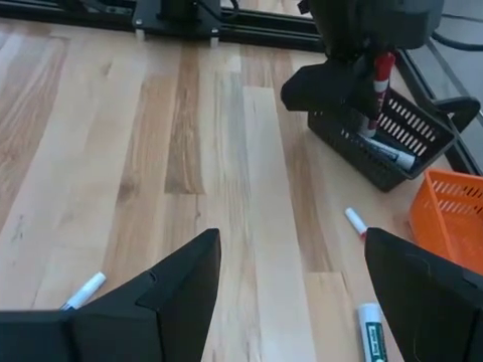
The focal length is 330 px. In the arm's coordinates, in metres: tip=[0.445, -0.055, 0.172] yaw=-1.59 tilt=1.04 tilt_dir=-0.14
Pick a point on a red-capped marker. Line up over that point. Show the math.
Red-capped marker: pixel (355, 220)
Going straight down, the gripper lands at: (226, 350)
Offset right in the picture ≈ 0.125 m
Offset up in the picture ≈ 0.125 m
Picture right, in the arm's axes = (cos(yaw), sin(yaw)) = (cos(-1.59), sin(-1.59)) = (-0.019, -1.000)
Picture up, in the arm's axes = (-sin(yaw), cos(yaw)) = (1.000, -0.019)
Move = offset right * picture right + offset up * picture up = 0.125 * (-0.019, -1.000) + 0.125 * (1.000, -0.019) = (0.123, -0.127) m
New position = tip + move = (0.445, -0.055) + (0.123, -0.127) = (0.568, -0.182) m
Length of the move = sqrt(0.123^2 + (-0.127)^2) = 0.177 m
Lined up to begin with (within 0.02 m)? 0.177 >= 0.02, so no
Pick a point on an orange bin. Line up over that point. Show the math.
Orange bin: pixel (476, 222)
Going straight down, the gripper lands at: (226, 350)
Offset right in the picture ≈ 0.274 m
Offset up in the picture ≈ 0.139 m
Picture right, in the arm's axes = (cos(yaw), sin(yaw)) = (cos(-1.59), sin(-1.59)) = (-0.019, -1.000)
Picture up, in the arm's axes = (-sin(yaw), cos(yaw)) = (1.000, -0.019)
Move = offset right * picture right + offset up * picture up = 0.274 * (-0.019, -1.000) + 0.139 * (1.000, -0.019) = (0.134, -0.277) m
New position = tip + move = (0.445, -0.055) + (0.134, -0.277) = (0.579, -0.332) m
Length of the move = sqrt(0.134^2 + (-0.277)^2) = 0.308 m
Lined up to begin with (within 0.02 m)? 0.308 >= 0.02, so no
